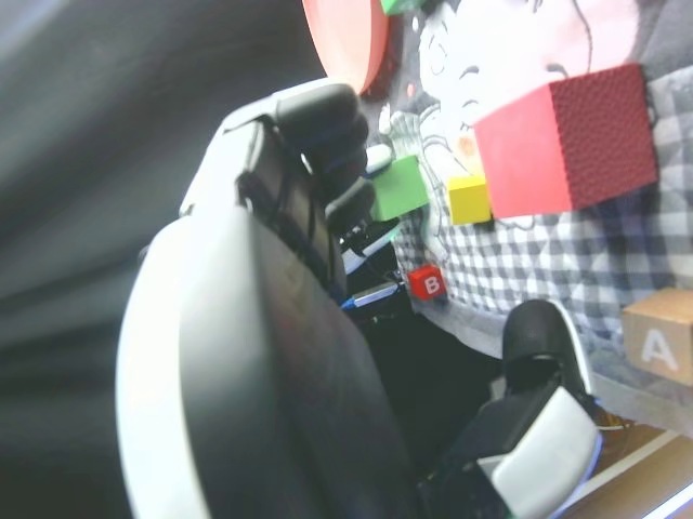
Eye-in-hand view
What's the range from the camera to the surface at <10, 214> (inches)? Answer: 19.1 in
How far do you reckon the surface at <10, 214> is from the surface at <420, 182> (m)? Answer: 0.545 m
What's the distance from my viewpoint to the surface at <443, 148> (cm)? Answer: 26.5 cm
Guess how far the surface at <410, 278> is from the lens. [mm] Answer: 427 mm
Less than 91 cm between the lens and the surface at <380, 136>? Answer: yes
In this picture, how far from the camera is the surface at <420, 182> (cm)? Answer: 33.1 cm
